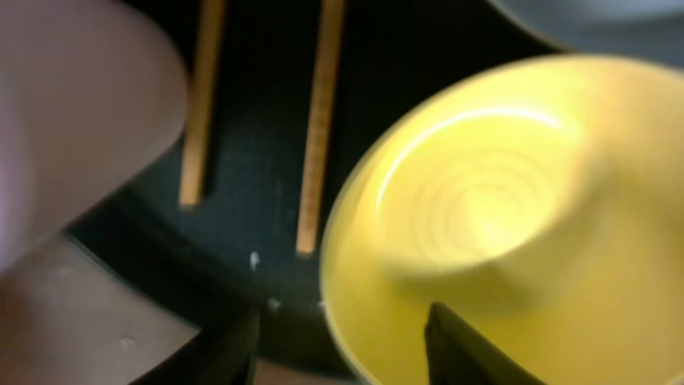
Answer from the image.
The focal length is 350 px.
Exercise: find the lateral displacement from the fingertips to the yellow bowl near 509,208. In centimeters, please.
Right: 6.9 cm.
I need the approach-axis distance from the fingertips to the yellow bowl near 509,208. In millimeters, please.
53 mm.
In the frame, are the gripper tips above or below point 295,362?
Above.
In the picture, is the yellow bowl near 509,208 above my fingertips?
Yes.
